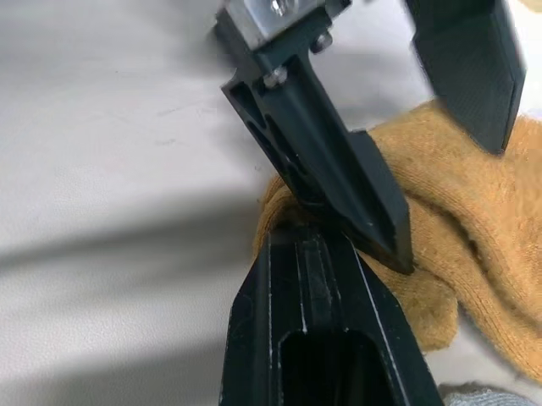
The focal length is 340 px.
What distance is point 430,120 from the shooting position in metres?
0.106

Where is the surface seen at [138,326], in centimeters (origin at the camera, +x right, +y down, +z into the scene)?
(-3.8, 3.7, 9.8)

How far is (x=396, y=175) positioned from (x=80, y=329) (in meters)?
0.101

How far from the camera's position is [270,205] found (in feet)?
0.310

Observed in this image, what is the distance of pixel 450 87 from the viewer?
11.3 cm

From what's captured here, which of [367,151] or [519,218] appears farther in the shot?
[519,218]

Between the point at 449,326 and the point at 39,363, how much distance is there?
11.3cm

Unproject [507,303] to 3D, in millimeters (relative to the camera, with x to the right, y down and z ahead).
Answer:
(72, 30, 98)

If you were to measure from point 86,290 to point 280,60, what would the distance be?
85 mm

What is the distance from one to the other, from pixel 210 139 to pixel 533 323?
4.90 inches

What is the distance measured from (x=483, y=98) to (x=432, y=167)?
0.119 feet

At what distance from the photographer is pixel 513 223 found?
0.107 m

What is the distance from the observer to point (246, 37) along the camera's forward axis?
0.072m

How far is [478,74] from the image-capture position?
10.7 cm

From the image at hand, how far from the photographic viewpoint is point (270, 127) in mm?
84

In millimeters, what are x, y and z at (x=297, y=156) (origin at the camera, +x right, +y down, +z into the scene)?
(8, -11, 82)

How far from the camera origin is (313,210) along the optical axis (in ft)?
0.295

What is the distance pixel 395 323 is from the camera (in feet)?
0.193

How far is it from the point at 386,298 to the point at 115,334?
7.7 cm
